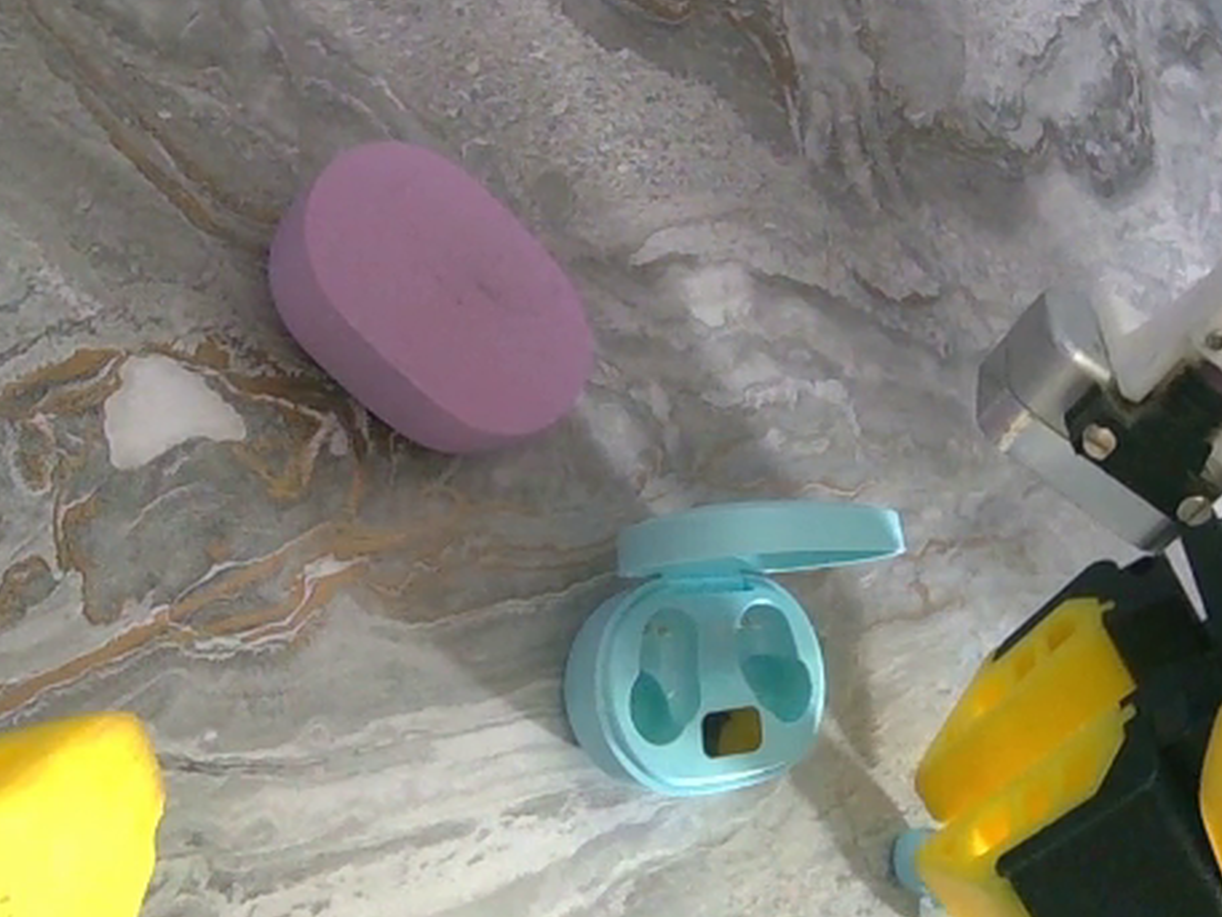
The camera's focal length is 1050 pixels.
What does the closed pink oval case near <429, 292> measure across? 5.7 cm.
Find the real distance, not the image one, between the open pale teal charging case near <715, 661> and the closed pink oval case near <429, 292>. 9.0 cm.
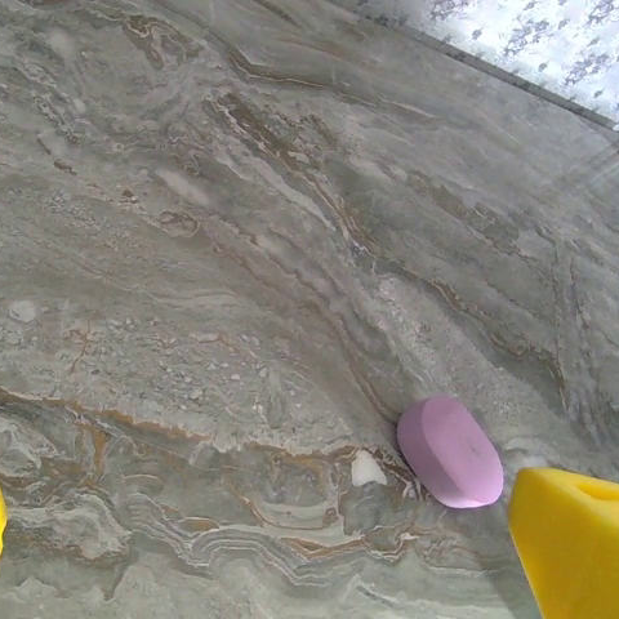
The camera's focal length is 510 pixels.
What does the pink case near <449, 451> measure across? 5.8 cm.
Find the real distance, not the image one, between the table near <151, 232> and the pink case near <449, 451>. 18.6 cm.
